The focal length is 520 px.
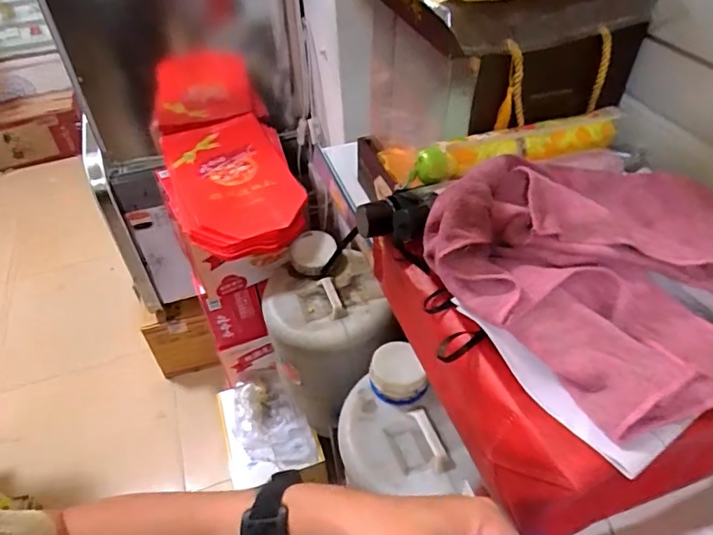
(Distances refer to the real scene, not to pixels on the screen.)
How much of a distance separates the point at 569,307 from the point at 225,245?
703 mm

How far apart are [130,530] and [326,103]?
0.978 meters

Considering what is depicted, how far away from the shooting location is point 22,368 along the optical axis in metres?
1.759

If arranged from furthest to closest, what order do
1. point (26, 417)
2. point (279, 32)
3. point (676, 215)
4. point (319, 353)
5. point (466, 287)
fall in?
1. point (279, 32)
2. point (26, 417)
3. point (319, 353)
4. point (676, 215)
5. point (466, 287)

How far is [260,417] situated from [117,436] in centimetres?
71.4

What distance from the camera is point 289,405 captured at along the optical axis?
4.628ft

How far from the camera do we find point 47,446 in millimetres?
1673

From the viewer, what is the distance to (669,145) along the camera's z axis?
0.627 meters

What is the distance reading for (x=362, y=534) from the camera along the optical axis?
1.033 ft

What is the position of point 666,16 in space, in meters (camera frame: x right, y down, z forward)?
(0.335, -0.271, 0.560)

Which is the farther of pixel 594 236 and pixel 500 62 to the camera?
pixel 500 62

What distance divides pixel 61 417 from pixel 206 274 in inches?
39.07

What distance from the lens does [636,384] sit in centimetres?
37.5

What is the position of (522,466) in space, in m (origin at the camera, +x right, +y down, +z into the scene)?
(0.134, 0.160, 0.416)

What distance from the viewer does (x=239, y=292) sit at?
1222mm

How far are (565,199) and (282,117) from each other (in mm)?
1125

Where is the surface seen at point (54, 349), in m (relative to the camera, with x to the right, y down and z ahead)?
(-1.079, 0.291, 1.852)

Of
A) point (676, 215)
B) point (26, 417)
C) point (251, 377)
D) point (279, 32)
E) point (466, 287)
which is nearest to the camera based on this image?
point (466, 287)

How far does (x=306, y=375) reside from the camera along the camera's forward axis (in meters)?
1.043

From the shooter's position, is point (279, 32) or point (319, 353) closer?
point (319, 353)

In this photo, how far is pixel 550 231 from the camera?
43.5 centimetres

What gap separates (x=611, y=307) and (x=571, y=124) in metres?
0.248
